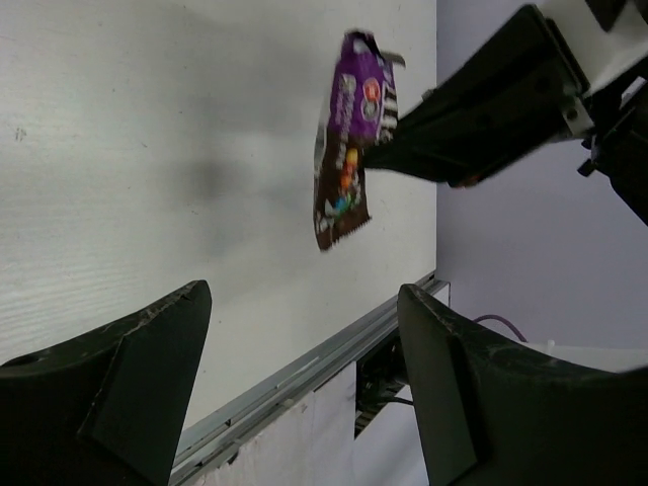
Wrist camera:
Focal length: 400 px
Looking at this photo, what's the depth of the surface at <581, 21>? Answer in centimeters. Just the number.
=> 20.9
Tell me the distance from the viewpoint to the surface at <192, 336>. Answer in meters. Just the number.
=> 0.132
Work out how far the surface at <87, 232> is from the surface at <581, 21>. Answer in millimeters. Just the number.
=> 291
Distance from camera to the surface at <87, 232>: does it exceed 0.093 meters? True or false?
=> true
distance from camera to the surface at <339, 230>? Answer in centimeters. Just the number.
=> 25.0
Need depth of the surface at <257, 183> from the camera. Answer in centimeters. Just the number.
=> 33.3
